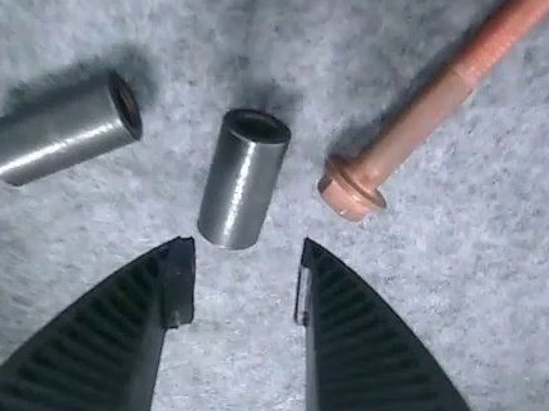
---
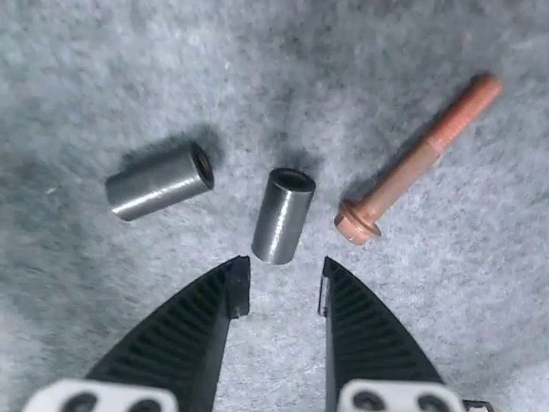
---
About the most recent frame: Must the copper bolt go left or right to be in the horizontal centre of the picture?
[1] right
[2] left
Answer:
[2]
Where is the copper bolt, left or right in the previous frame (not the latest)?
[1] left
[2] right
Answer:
[2]
